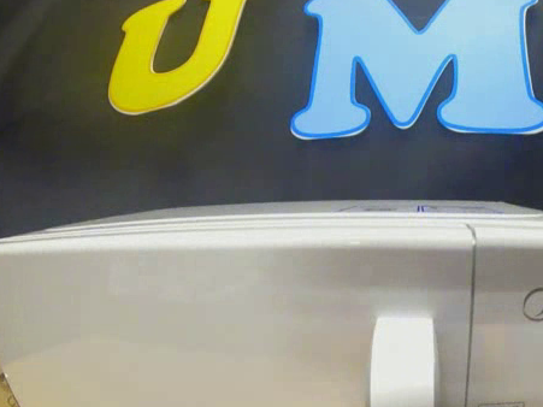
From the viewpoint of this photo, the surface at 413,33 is 503 mm away.
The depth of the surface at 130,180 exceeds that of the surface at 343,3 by 121 mm.
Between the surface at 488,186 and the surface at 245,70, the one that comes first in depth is the surface at 488,186.
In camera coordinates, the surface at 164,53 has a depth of 665 mm.
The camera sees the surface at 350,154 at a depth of 528 mm.
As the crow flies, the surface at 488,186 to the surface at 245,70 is 416 mm.
